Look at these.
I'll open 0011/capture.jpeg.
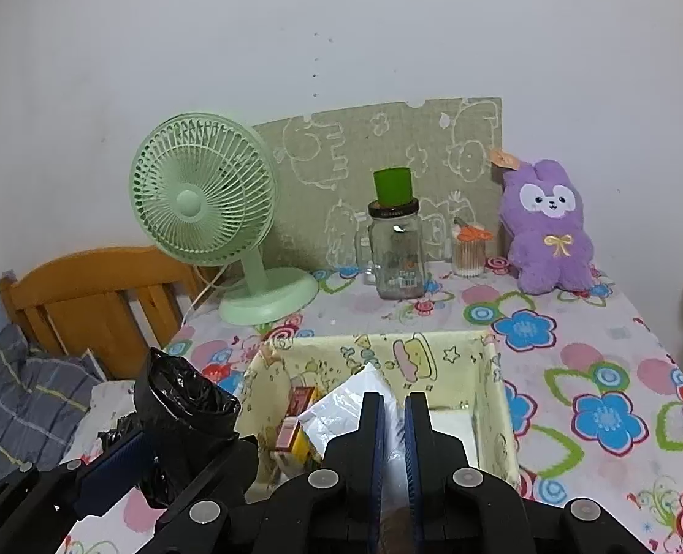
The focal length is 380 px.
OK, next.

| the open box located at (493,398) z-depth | 9 in |
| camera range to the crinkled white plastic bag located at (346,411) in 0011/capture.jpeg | 5 in |
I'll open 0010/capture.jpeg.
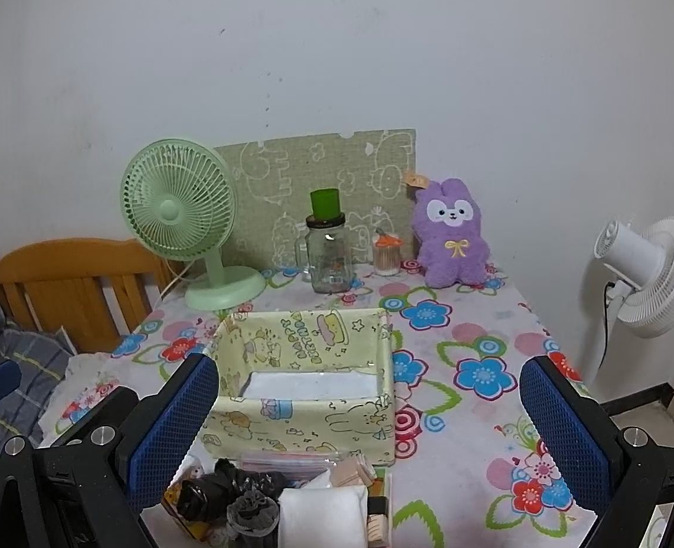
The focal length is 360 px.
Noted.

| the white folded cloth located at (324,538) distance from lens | 9 in |
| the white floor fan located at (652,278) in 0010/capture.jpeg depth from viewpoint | 22 in |
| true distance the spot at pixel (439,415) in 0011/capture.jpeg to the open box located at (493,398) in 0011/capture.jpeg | 4 in |
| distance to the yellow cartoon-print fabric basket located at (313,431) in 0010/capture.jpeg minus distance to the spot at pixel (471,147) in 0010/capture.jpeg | -15 in |
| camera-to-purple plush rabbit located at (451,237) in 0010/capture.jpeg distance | 25 in |
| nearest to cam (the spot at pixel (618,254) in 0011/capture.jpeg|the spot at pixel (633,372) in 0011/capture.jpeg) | the spot at pixel (633,372) in 0011/capture.jpeg |
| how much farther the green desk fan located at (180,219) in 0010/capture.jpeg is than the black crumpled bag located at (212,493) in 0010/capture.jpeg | 12 in |
